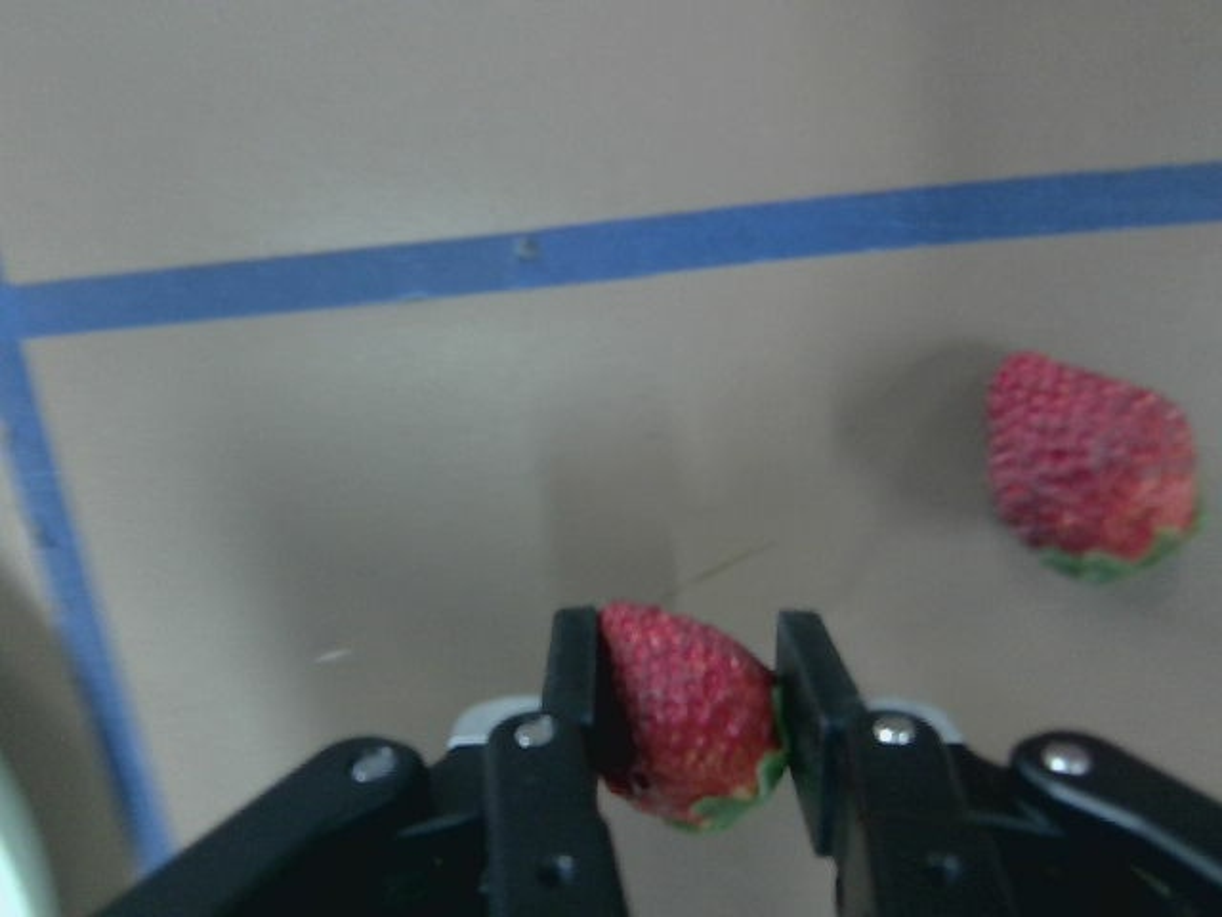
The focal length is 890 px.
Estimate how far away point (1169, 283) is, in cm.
15.5
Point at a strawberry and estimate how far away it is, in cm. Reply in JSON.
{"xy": [1093, 457], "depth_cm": 14.0}
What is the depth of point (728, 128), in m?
0.151
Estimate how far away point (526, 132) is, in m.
0.153
